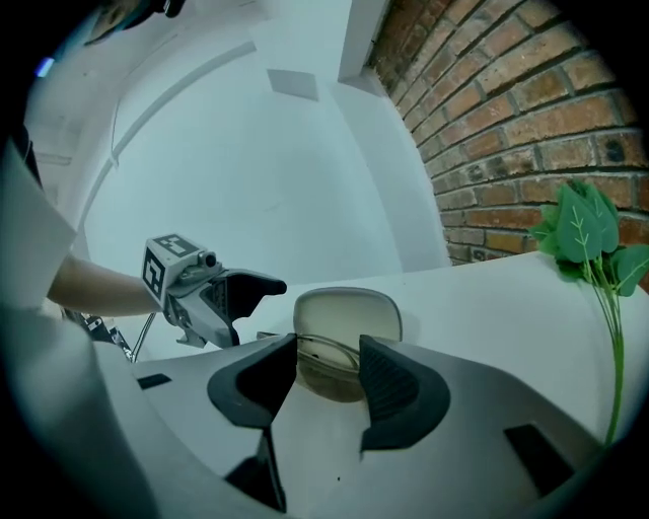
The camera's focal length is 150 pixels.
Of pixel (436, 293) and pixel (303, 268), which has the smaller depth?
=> pixel (436, 293)
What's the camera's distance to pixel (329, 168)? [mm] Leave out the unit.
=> 562
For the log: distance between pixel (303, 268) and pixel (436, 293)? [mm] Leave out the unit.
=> 509
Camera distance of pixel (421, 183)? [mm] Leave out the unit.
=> 452
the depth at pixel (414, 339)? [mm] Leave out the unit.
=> 150
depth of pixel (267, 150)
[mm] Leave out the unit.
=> 541
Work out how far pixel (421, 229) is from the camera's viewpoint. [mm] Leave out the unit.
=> 489
